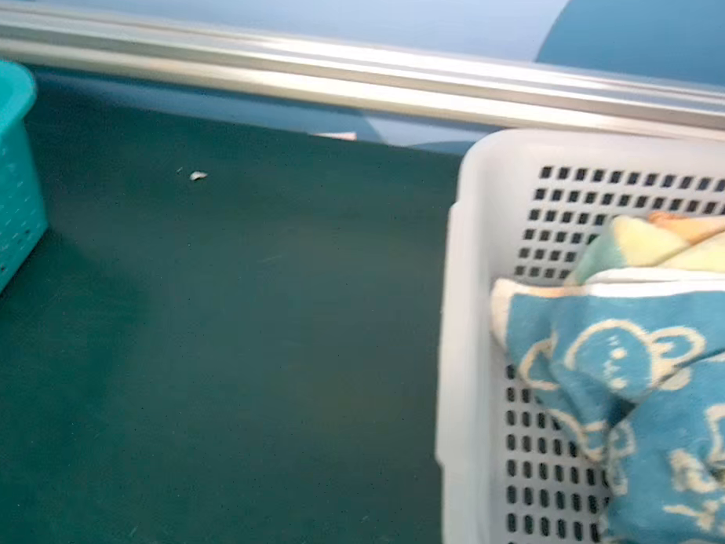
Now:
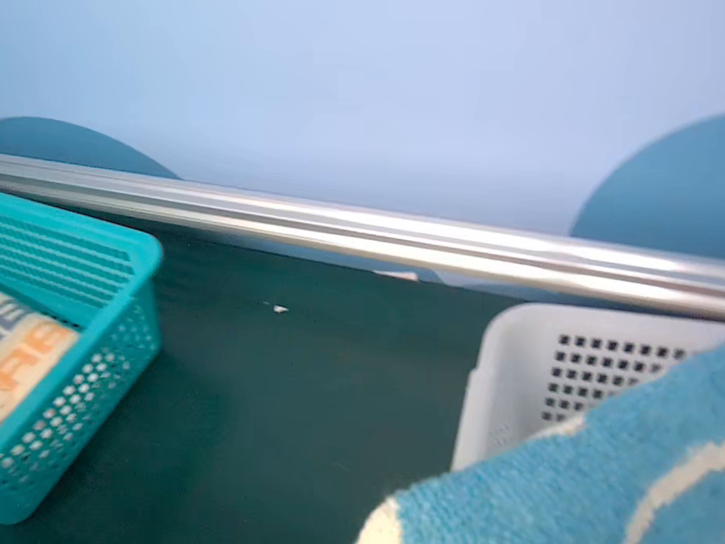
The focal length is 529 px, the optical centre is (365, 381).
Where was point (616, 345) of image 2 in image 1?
[602, 175]
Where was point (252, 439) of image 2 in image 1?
[180, 325]
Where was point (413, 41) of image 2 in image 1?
out of view
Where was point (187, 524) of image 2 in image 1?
[110, 428]
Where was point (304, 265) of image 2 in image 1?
[221, 124]
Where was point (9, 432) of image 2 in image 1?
out of view
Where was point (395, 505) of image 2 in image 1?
moved
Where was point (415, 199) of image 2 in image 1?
[354, 26]
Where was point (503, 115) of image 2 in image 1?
out of view
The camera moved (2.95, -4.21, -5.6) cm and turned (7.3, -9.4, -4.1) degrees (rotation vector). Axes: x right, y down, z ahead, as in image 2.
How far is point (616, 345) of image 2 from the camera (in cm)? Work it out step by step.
Same point in image 1: (602, 175)
Lens distortion: small, but non-square pixels can throw off triangulation
Estimated depth ≈ 36.3 cm
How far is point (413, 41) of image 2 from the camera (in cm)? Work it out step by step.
Same point in image 1: out of view, so can't triangulate
Estimated depth ≈ 37.7 cm
